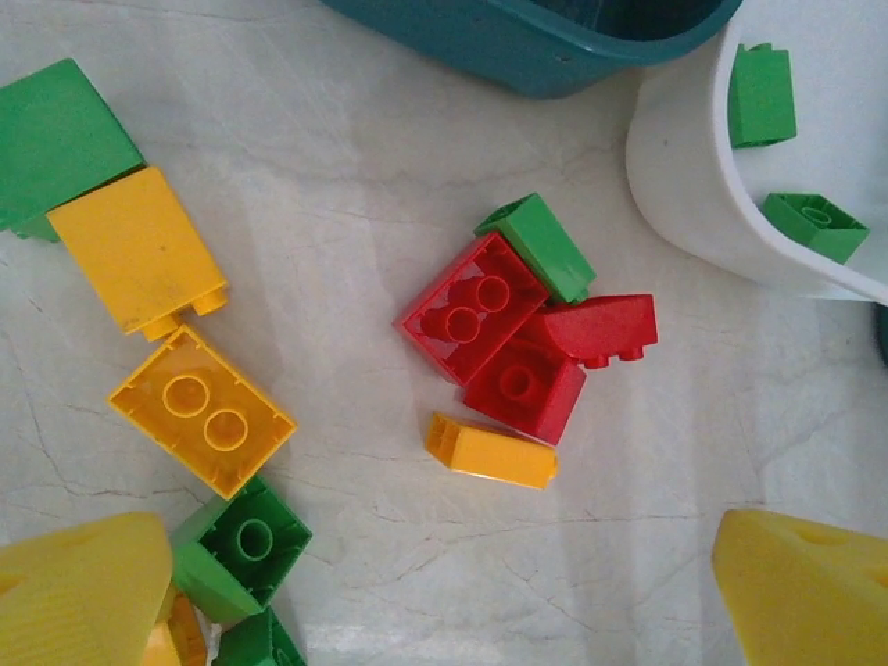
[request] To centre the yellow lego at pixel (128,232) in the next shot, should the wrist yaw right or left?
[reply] Left.
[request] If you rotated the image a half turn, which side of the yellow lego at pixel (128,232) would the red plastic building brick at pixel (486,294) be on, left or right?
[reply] Left.
